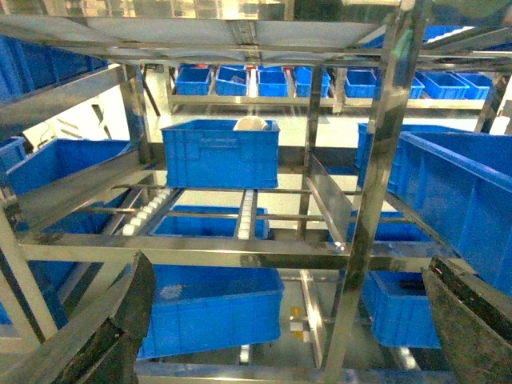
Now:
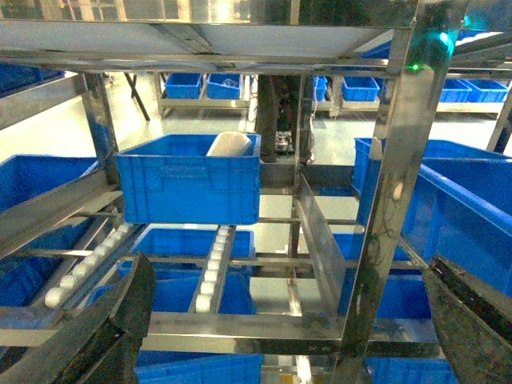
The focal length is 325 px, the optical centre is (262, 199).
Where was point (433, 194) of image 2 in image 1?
[420, 157]
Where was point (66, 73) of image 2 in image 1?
[111, 64]
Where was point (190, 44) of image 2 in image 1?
[241, 36]
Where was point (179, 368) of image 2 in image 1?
[216, 301]
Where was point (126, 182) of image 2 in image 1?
[170, 152]
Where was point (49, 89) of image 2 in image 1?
[99, 77]
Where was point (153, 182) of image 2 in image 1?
[192, 152]
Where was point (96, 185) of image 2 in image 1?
[130, 163]
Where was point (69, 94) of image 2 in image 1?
[114, 83]
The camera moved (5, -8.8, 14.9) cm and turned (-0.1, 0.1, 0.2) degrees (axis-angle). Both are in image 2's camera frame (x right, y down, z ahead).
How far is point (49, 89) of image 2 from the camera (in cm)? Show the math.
Match in image 1: (99, 77)
Lens distortion: small
Corrected for the turn = (99, 77) rotated by (0.1, -0.1, -0.2) degrees = (98, 77)
Shift in x = 98 - 49 = 49 px
Pixels from centre = 98 - 262 = -164 px
Depth = (focal length * move right - pixels from centre * move ahead) / shift = (325 * 5 - (-164) * 14.9) / 49 = (1625 - (-2443.6)) / 49 = 4068.6 / 49 = 83.0 cm
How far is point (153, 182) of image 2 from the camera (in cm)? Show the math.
Match in image 1: (192, 152)
Lens distortion: small
Corrected for the turn = (192, 152) rotated by (0.1, -0.1, -0.2) degrees = (191, 152)
Shift in x = 191 - 153 = 38 px
Pixels from centre = 191 - 262 = -71 px
Depth = (focal length * move right - pixels from centre * move ahead) / shift = (325 * 5 - (-71) * 14.9) / 38 = (1625 - (-1057.9)) / 38 = 2682.9 / 38 = 70.6 cm
